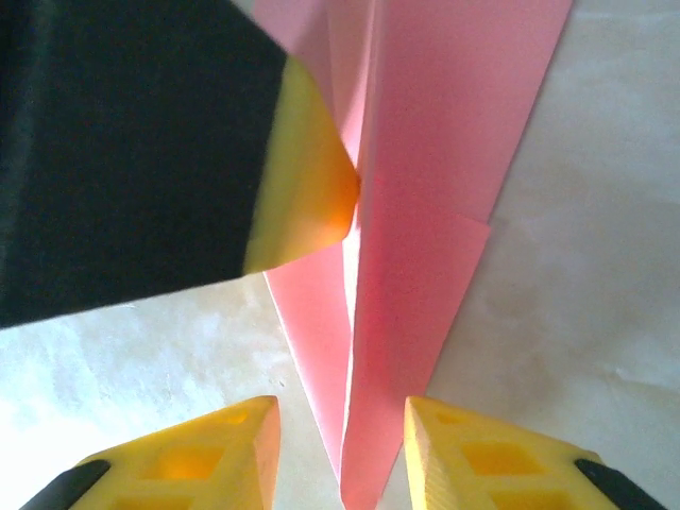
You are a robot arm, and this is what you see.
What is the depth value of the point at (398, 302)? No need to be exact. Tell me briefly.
The camera is 11 cm from the point at (398, 302).

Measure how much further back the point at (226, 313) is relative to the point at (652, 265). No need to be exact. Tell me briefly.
That's about 6 cm.

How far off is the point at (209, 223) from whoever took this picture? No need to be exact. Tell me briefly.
Depth: 6 cm.

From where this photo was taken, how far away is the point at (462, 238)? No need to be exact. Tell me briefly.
Somewhere near 11 cm.

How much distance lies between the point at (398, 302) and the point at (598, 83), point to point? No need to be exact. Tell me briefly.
Best guess: 7 cm.

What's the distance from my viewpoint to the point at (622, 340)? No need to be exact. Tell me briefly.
That's 9 cm.

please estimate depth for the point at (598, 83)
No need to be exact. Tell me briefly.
It's 9 cm away.

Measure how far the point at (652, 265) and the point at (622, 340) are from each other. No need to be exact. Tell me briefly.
Approximately 2 cm.

